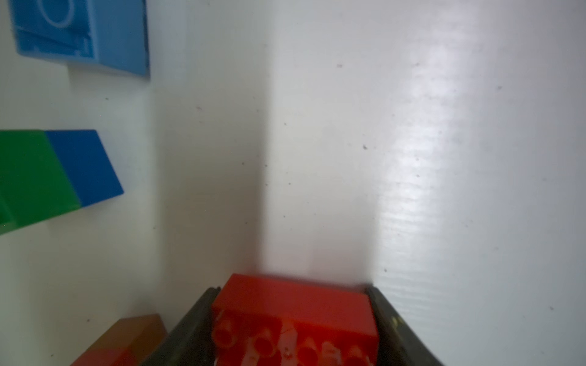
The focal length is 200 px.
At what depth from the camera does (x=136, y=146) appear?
0.307 ft

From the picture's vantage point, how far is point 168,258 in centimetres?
10.7

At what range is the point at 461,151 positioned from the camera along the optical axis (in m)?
0.075

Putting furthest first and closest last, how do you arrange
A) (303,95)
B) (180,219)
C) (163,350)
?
(180,219)
(303,95)
(163,350)

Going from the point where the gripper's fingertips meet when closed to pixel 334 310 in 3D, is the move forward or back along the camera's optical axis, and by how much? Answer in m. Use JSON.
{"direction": "back", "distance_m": 0.022}

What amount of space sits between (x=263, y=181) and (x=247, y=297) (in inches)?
1.68

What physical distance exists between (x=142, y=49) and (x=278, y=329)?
110 mm

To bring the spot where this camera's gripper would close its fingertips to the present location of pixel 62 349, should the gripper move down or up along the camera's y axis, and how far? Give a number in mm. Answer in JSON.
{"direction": "down", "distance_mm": 56}

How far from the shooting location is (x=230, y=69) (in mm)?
80

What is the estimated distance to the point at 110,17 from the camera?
0.220 feet

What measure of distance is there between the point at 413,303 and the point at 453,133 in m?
0.071

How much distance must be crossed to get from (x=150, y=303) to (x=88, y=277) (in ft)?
0.133

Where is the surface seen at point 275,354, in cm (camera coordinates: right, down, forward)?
(-0.5, 5.3, 6.7)

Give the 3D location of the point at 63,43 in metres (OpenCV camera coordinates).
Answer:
(-0.075, -0.043, 0.067)

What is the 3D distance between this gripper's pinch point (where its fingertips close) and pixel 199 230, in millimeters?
54

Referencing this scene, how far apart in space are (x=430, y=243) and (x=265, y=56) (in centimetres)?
9.6

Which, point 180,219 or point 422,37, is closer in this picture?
point 422,37

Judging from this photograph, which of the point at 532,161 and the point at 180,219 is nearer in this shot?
the point at 532,161

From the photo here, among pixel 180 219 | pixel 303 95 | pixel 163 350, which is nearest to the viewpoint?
pixel 163 350

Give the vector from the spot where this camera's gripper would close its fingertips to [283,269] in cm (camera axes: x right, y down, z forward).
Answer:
(-0.4, -1.1, 0.3)

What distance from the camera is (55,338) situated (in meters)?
0.137

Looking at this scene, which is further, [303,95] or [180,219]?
[180,219]

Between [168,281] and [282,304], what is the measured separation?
0.074 metres

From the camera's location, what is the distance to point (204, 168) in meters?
0.092

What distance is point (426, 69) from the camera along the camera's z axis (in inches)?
2.77

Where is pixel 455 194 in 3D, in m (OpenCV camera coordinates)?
(0.063, 0.005, 0.079)

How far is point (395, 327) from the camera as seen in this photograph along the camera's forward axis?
6.5 centimetres
